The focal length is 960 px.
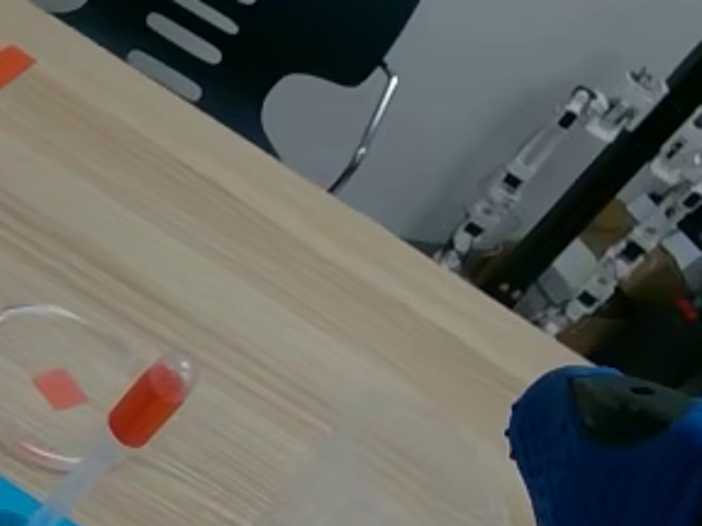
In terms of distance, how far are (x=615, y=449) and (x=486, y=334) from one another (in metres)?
0.564

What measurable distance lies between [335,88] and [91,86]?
47.63 inches

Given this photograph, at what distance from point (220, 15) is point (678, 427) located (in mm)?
1162

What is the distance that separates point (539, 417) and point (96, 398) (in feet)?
1.137

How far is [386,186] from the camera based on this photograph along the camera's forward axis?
200.9 cm

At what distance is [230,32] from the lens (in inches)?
47.46

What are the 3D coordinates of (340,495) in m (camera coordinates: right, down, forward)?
(-0.004, 0.086, 0.347)

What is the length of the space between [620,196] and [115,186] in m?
1.516

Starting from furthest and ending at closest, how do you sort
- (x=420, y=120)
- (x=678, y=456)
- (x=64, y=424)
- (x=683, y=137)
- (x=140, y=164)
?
(x=420, y=120) → (x=683, y=137) → (x=140, y=164) → (x=64, y=424) → (x=678, y=456)

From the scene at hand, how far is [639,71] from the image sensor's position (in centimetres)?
176.5

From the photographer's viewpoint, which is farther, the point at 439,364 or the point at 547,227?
the point at 547,227

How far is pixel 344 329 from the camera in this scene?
1.871 feet

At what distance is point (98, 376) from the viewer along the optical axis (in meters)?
0.432

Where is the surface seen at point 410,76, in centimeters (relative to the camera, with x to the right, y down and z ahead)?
(10.4, -34.0, 184.3)

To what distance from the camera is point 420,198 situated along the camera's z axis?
6.715ft

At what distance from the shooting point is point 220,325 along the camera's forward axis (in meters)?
0.510

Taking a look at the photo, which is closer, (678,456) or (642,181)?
(678,456)

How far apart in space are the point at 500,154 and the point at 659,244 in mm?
389

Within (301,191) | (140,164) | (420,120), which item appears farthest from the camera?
(420,120)

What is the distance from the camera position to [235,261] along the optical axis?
55.9cm

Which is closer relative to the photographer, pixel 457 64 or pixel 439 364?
pixel 439 364

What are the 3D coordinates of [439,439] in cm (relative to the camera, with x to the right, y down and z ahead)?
(3.6, 7.3, 39.5)

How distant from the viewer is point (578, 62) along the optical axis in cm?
190.8
